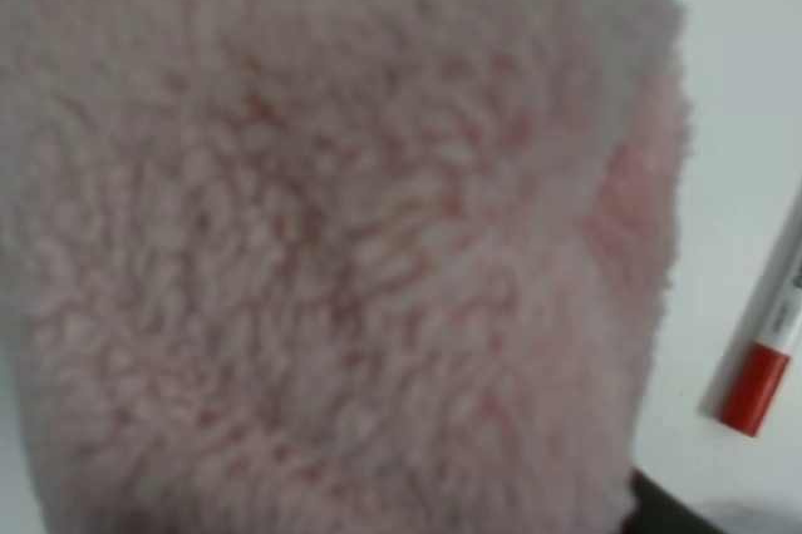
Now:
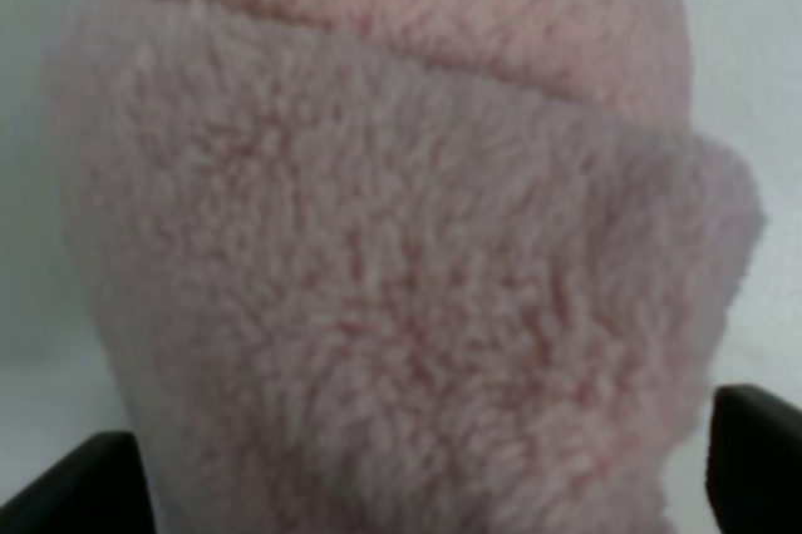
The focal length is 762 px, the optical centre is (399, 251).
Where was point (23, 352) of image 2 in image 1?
out of view
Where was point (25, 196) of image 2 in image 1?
out of view
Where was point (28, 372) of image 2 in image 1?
out of view
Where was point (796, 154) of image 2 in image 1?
out of view
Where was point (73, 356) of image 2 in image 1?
out of view
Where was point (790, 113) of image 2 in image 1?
out of view
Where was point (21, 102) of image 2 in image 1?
out of view
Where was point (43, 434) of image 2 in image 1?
out of view
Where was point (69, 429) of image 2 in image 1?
out of view
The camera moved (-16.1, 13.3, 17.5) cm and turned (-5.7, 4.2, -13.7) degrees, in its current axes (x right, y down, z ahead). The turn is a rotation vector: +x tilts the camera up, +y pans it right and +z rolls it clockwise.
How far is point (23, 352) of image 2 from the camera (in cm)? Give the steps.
Same point in image 1: out of view, so can't triangulate
Depth ≈ 14.7 cm
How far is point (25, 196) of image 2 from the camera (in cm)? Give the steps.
Same point in image 1: out of view, so can't triangulate
Depth ≈ 14.1 cm
